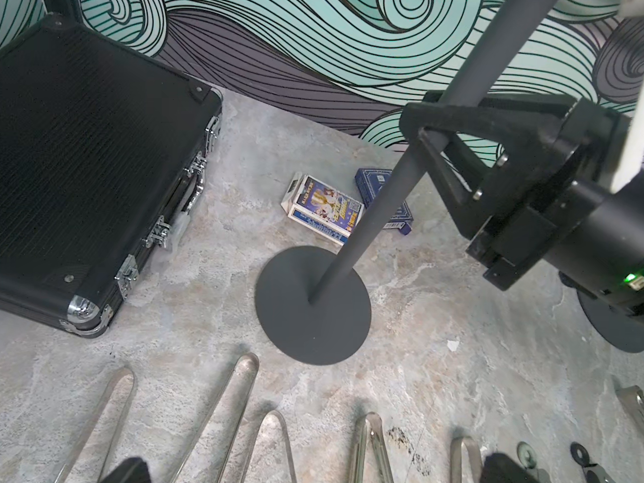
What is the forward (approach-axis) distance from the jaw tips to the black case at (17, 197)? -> About 23 cm along the axis.
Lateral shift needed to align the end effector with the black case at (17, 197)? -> I'd say 26 cm left.
